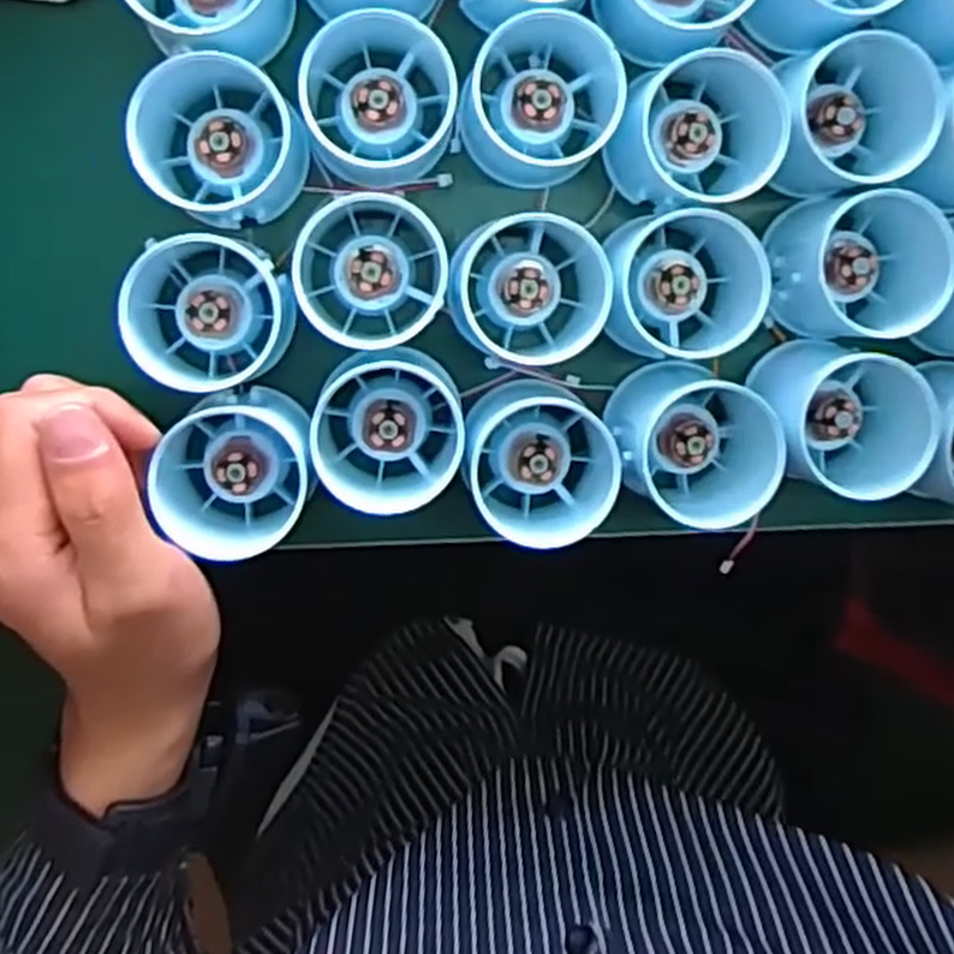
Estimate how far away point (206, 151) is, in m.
0.312
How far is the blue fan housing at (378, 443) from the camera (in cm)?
34.7
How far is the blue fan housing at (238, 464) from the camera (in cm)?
34.4
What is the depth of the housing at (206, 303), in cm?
33.8
